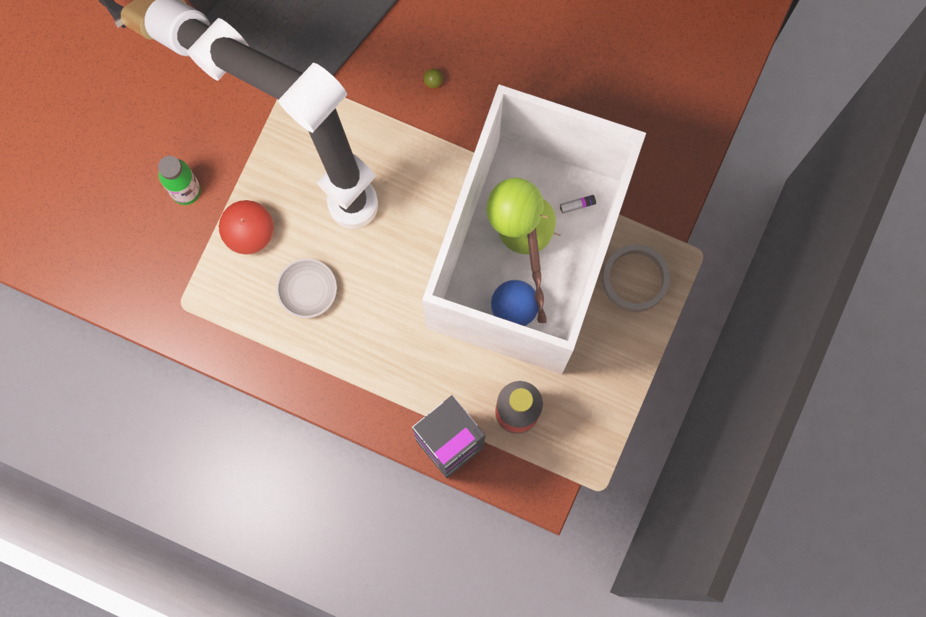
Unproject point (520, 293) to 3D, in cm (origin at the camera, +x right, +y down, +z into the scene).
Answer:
(7.8, -2.0, 211.5)

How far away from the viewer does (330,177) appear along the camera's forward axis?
2.003 metres

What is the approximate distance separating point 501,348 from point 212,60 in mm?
547

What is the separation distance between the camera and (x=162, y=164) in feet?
6.849

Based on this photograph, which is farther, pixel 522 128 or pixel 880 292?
pixel 880 292

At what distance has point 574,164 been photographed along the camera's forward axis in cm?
220.6

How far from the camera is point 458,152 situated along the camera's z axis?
222.0cm

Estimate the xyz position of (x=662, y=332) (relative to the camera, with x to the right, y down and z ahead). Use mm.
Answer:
(279, 34, 2174)

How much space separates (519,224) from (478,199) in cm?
18.2

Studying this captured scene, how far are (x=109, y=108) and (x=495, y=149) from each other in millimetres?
558

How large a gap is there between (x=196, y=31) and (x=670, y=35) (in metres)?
0.699

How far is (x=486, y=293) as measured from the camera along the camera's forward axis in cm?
218.0

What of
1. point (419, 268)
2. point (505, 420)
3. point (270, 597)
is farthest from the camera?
point (270, 597)

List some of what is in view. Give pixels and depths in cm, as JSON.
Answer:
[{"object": "box", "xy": [449, 436], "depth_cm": 195.1}, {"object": "ball", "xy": [514, 302], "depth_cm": 211.1}]

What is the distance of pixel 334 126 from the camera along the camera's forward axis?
1.826 meters

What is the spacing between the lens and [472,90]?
2.239m

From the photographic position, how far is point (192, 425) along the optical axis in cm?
303.8
